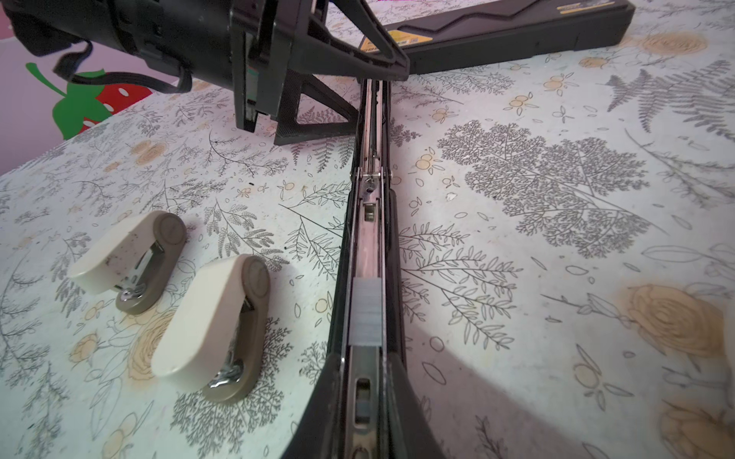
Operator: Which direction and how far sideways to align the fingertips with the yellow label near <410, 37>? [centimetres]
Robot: 5.6cm to the right, approximately.
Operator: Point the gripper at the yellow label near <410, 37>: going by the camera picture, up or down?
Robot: Up in the wrist-cam view.
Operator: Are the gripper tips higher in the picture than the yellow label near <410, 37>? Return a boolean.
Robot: False.
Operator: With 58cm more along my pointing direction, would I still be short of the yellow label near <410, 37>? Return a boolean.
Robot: false
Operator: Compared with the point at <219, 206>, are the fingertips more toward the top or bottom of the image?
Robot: The fingertips are closer to the bottom edge than the point at <219, 206>.
